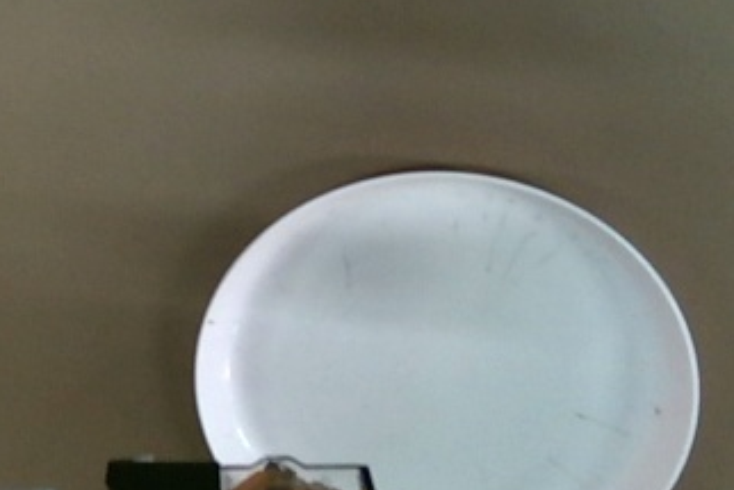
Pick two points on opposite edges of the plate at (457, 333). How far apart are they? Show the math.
Physical size ≈ 17.9 cm
Edges: (244, 252), (675, 480)
Apparent size = √((675 − 244)² + (480 − 252)²) = 488 px
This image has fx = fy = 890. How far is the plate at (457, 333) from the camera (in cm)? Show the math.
Depth = focal length × physical size / apparent size = 890 × 17.9 / 488 = 32.6 cm
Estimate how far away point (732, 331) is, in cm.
31.5
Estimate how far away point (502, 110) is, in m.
0.30
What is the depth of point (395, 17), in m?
0.30
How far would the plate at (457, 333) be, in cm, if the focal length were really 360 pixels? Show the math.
Depth = focal length × physical size / apparent size = 360 × 17.9 / 488 = 13.2 cm
